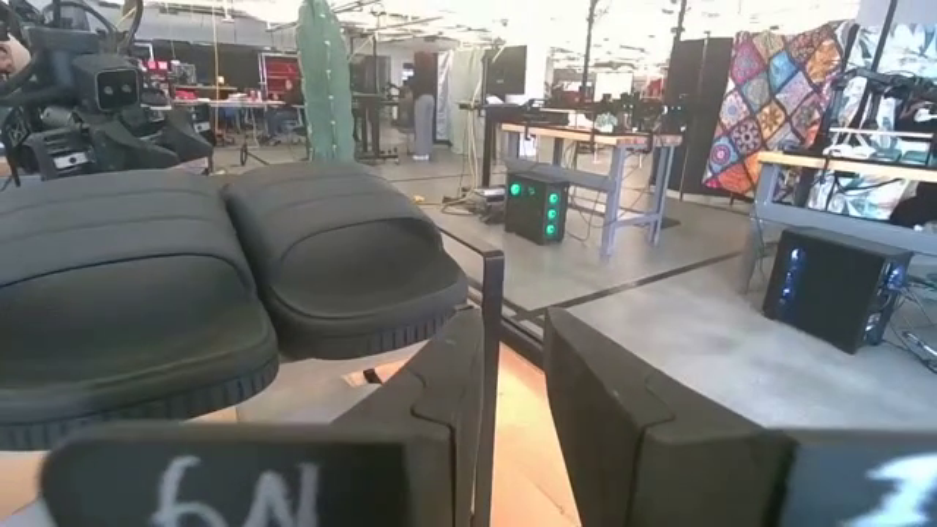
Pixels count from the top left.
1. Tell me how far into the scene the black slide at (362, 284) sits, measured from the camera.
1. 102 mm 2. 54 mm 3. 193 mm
3. 193 mm
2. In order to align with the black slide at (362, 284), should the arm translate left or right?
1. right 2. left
2. left
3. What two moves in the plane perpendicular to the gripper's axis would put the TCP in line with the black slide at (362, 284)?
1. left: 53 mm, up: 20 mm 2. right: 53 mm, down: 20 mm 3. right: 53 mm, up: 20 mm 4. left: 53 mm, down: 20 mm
4. left: 53 mm, down: 20 mm
